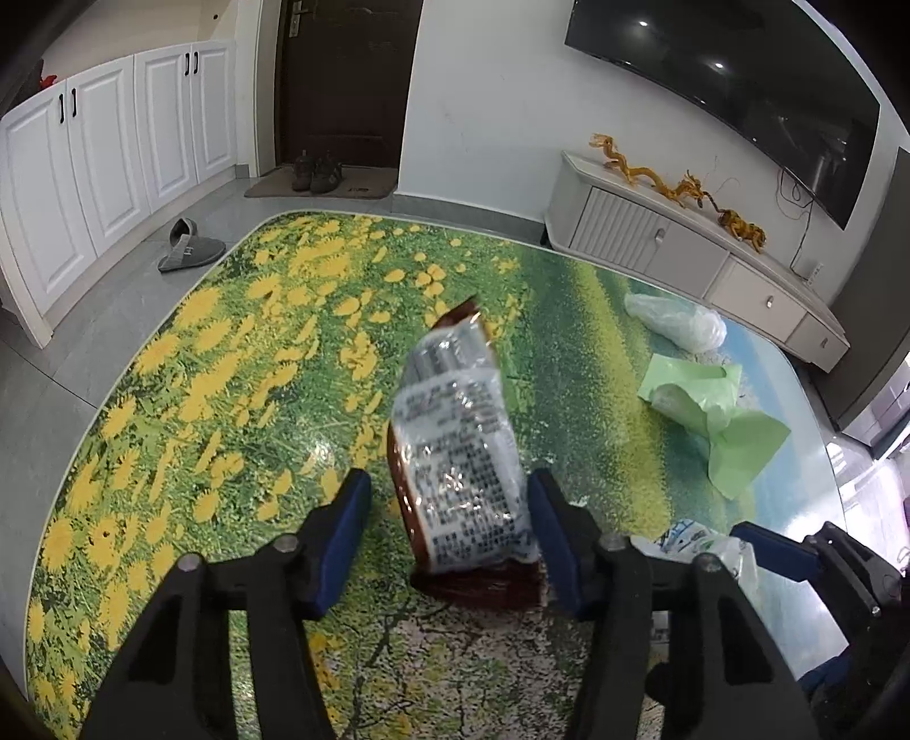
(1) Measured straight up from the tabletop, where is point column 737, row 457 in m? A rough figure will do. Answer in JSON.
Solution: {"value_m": 0.02}
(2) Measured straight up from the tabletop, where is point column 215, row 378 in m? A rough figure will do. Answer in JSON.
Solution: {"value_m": 0.00}
